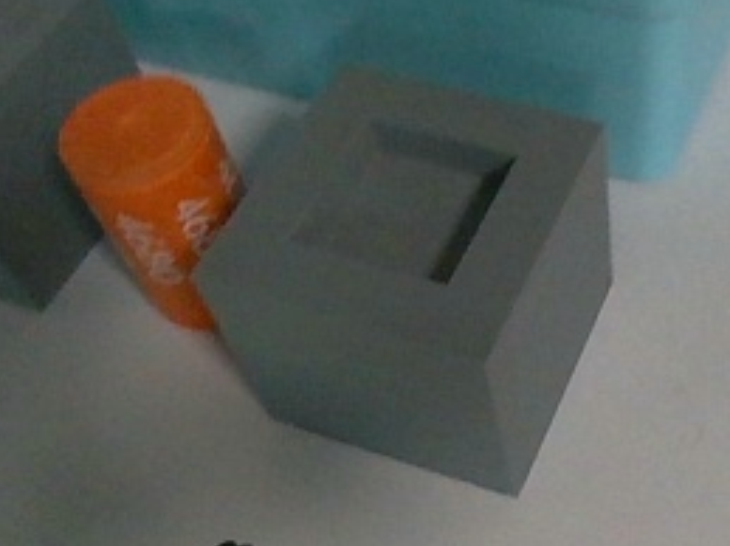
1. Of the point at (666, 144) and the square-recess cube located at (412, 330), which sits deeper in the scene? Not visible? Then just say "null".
The point at (666, 144).
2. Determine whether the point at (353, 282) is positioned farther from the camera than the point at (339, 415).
No.
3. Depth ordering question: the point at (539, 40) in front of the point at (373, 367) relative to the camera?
No.
